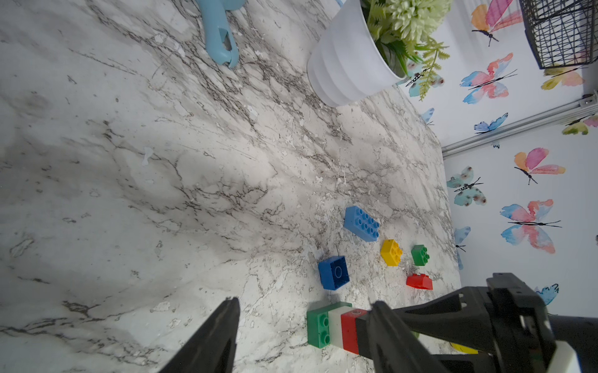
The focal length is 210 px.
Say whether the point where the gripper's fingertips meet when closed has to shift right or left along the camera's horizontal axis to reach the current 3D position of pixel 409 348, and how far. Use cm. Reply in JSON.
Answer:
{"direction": "right", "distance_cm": 3.2}

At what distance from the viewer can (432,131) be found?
805 millimetres

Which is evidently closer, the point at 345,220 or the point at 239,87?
the point at 239,87

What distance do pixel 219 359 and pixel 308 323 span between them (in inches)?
7.43

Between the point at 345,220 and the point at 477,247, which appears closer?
the point at 345,220

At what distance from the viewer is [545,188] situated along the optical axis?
2.061 ft

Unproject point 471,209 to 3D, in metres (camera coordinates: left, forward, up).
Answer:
(-0.605, 0.746, -0.064)

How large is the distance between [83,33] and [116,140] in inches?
3.31

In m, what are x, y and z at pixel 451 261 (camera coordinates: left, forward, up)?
(-0.447, 0.623, -0.199)

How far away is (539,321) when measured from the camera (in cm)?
11.6

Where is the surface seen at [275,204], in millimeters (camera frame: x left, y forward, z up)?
(31, 253, -16)

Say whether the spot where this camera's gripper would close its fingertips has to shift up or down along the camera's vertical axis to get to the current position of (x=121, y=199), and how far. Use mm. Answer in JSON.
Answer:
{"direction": "up", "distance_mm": 44}

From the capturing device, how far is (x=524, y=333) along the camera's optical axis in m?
0.121

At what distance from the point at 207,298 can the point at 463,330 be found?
193mm

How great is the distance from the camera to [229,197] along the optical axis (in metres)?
0.216

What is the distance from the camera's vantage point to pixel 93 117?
0.160 meters

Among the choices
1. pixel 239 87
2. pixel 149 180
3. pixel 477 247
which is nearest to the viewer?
pixel 149 180

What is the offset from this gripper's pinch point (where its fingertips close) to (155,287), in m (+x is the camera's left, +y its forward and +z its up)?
(0.114, 0.068, -0.021)

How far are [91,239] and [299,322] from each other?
0.668 ft

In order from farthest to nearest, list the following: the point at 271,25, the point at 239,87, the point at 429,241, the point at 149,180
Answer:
the point at 429,241 → the point at 271,25 → the point at 239,87 → the point at 149,180

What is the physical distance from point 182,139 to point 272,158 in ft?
0.332

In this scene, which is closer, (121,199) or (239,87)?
(121,199)

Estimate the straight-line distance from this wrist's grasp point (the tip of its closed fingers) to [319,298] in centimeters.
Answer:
18.8

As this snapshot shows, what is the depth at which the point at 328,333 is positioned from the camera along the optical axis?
0.776 feet

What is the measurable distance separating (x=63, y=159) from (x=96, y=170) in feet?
0.057

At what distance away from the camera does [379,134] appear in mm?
484

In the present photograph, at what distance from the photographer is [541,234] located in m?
0.599
